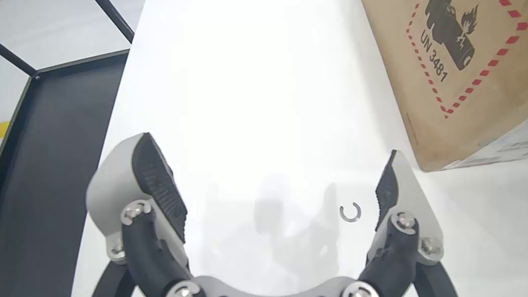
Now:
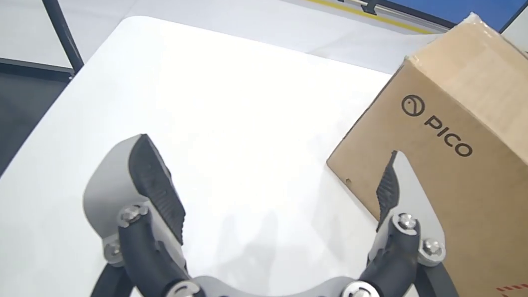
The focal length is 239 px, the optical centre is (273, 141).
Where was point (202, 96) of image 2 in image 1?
[232, 8]
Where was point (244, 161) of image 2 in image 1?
[283, 45]
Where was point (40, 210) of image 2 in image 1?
[140, 120]
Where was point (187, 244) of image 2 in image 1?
[251, 115]
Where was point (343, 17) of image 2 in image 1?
out of view
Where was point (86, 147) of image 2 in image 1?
[156, 73]
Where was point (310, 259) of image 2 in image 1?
[363, 104]
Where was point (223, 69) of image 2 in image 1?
out of view
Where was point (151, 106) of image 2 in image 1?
[193, 30]
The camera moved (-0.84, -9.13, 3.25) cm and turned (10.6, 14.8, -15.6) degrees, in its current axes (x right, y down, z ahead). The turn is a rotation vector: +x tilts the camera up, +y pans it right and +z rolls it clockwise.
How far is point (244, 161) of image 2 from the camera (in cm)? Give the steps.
In image 1: (283, 45)
Lens distortion: small
With the camera's turn undone = (283, 45) rotated by (-10.6, -14.8, 15.6) degrees = (241, 90)
Parallax in y = 90 - 161 = -71 px
Pixels from centre = 90 - 141 = -51 px
Depth = (focal length * move down - pixels from centre * move ahead) / parallax = (239 * (-9.13) - (-51) * 3.25) / (-71) = (-2182.07 - (-165.75)) / (-71) = -2016.32 / (-71) = 28.4 cm
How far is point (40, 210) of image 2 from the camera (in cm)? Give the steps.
In image 1: (140, 120)
Lens distortion: too large to triangulate
Estimated depth: about 20.3 cm
